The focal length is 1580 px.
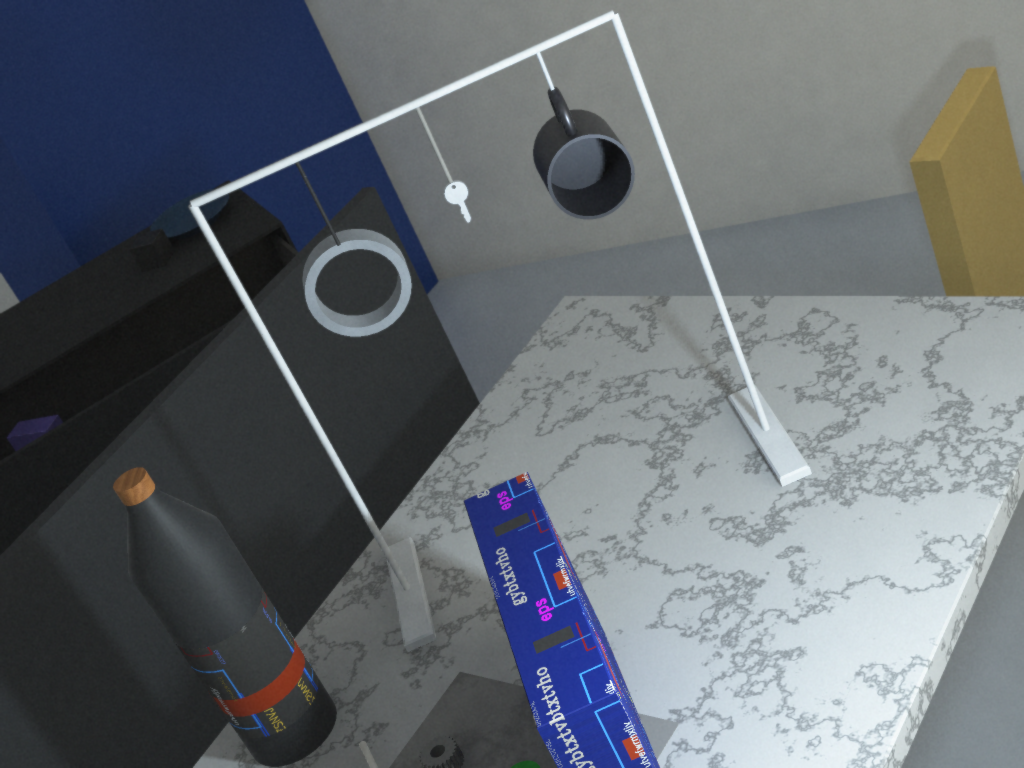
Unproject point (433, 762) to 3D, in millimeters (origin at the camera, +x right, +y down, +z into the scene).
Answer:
(-66, 319, 1330)

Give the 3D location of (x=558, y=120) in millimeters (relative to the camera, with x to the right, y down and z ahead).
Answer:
(40, -228, 1362)

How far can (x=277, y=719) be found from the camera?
1396 millimetres

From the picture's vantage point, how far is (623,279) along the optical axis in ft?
12.085

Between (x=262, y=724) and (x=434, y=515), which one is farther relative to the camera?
(x=434, y=515)

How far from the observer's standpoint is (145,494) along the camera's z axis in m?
1.296

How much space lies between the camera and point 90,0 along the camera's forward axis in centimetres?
314.0

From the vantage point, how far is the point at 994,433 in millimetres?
1425

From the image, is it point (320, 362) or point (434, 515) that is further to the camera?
point (320, 362)

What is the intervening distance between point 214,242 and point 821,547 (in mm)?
590

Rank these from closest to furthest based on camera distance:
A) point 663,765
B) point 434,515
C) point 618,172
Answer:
point 663,765
point 618,172
point 434,515

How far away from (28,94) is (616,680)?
225.6 centimetres

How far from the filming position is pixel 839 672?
1.266m

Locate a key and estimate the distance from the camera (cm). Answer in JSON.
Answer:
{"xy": [458, 196], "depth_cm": 135.3}

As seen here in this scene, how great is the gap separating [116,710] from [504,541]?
65.2 centimetres

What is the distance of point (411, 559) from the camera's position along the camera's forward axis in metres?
1.582

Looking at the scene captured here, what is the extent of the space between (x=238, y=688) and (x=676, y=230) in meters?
2.536

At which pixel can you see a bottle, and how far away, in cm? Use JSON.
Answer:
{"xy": [224, 624], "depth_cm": 133.8}

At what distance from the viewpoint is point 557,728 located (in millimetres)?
1066
